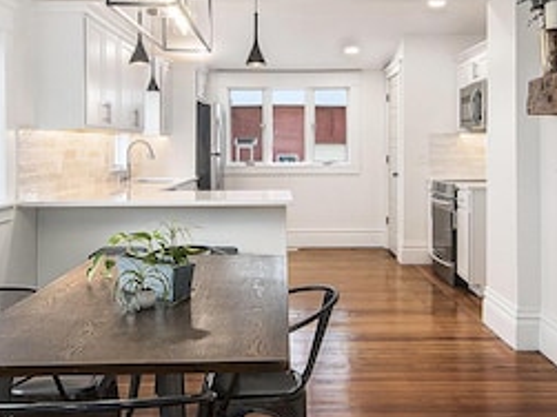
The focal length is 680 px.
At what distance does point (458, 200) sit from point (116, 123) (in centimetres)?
296

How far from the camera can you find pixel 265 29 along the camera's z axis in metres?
6.33

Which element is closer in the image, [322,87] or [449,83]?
[449,83]

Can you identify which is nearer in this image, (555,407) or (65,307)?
(65,307)

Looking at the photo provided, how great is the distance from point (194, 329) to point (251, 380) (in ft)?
1.61

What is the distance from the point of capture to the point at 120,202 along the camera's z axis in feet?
13.4

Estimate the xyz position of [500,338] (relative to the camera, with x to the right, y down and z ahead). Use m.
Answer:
(1.42, 0.81, 4.43)

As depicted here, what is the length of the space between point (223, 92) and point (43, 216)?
4636 millimetres

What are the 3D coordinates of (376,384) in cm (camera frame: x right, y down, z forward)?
(51, 90, 365)

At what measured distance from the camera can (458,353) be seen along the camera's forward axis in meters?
4.16

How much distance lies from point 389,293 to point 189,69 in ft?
12.1

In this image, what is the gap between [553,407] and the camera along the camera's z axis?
3336 mm

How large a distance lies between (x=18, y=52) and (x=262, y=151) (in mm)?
4893

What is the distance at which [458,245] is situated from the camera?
593cm

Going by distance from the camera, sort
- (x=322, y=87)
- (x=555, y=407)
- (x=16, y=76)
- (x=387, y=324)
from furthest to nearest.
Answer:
(x=322, y=87) > (x=387, y=324) > (x=16, y=76) > (x=555, y=407)

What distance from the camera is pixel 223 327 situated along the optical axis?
75.8 inches

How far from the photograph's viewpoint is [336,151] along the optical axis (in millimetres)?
8578

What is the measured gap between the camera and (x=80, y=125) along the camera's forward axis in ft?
14.1

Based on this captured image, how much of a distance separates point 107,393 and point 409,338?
8.47ft

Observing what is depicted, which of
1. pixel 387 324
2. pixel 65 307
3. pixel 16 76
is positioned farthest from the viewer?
pixel 387 324

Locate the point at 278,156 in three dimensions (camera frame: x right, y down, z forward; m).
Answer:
(0.00, -0.69, 8.65)

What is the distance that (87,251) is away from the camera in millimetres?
4274

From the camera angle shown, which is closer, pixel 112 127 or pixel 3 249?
pixel 3 249
